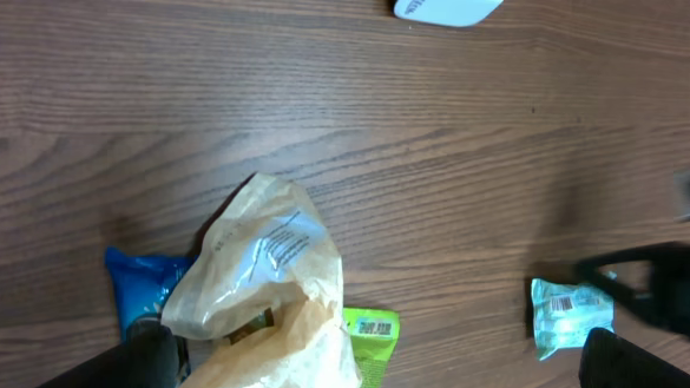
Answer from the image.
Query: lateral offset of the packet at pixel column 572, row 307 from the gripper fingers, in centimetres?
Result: right by 21.3
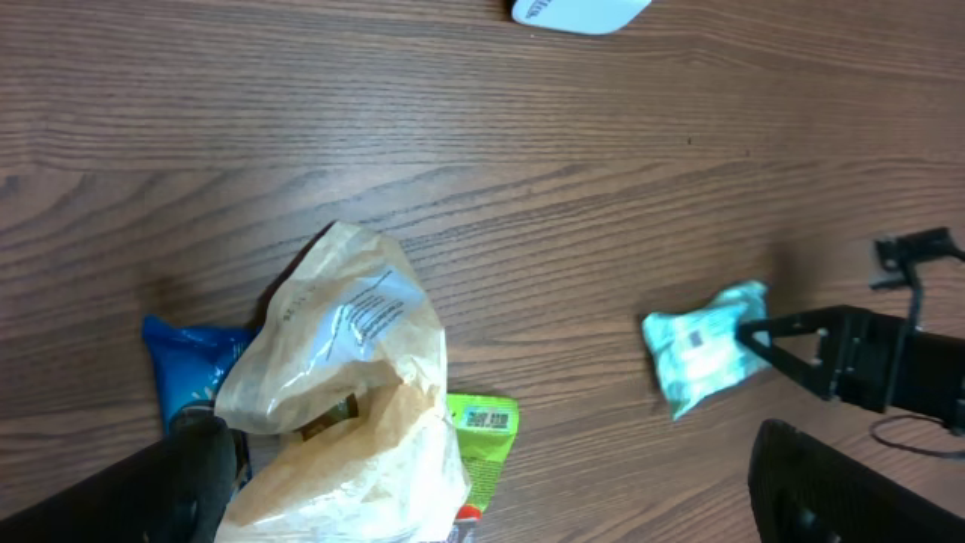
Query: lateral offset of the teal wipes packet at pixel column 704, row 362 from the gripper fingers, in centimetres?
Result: right by 17.6
